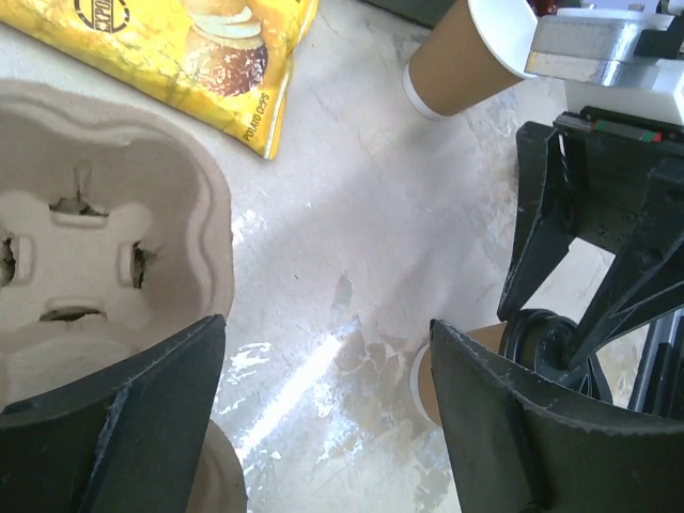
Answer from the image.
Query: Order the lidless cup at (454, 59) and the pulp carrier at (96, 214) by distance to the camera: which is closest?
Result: the pulp carrier
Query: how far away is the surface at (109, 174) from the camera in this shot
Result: around 17.1cm
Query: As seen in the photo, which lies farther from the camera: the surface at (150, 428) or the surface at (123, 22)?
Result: the surface at (123, 22)
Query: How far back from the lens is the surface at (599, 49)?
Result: around 16.0cm
